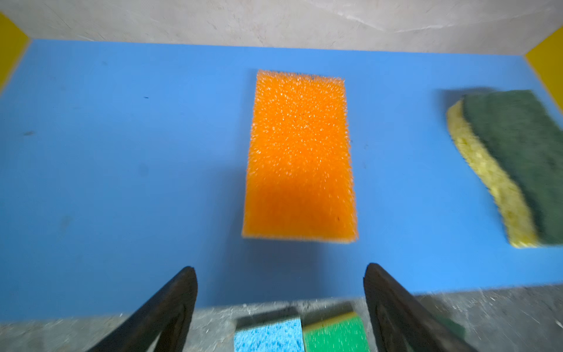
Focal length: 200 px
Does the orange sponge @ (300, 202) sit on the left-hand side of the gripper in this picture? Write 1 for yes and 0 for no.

0

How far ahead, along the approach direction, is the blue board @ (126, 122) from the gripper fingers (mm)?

90 millimetres

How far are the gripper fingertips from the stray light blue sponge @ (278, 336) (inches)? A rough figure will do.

7 inches

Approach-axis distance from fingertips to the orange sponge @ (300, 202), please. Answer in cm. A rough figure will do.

4 centimetres

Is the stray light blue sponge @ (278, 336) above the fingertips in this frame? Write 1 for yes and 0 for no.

0

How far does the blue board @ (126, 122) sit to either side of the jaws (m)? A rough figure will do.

Left by 0.12 metres

